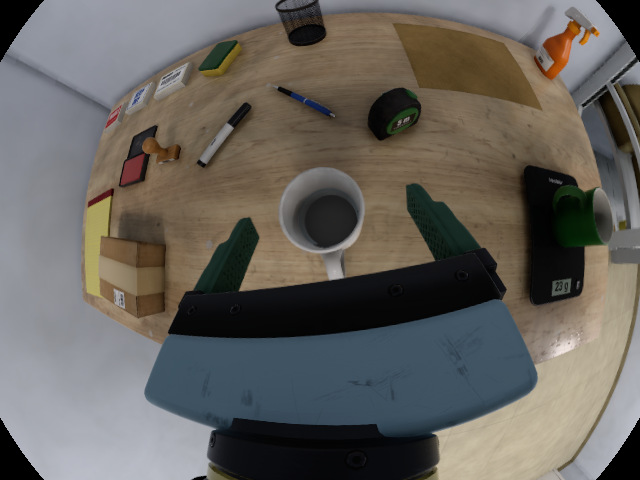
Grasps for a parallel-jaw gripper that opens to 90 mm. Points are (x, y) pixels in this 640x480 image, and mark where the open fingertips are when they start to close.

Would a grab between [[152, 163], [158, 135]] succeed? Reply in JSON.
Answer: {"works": true}

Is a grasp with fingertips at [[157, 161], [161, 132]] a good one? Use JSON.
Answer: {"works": true}

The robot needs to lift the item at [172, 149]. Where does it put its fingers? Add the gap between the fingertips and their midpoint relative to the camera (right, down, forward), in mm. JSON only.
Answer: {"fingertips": [[153, 160], [158, 138]], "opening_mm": 49, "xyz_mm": [-312, -172, 312]}

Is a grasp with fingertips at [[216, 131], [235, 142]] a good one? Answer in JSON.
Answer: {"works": true}

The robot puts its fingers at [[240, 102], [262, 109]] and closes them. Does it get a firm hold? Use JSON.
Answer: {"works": false, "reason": "slips"}

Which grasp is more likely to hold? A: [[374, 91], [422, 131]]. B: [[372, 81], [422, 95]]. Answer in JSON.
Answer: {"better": "A", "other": "misses"}

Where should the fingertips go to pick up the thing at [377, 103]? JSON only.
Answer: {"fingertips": [[368, 104], [421, 122]]}

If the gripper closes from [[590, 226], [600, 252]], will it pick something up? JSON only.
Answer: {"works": true}

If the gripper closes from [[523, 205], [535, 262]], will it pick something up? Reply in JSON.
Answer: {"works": false, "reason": "slips"}

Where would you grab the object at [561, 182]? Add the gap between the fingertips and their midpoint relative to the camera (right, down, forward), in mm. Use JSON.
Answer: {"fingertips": [[583, 187], [595, 248]], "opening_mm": 90, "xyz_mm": [388, -32, 137]}

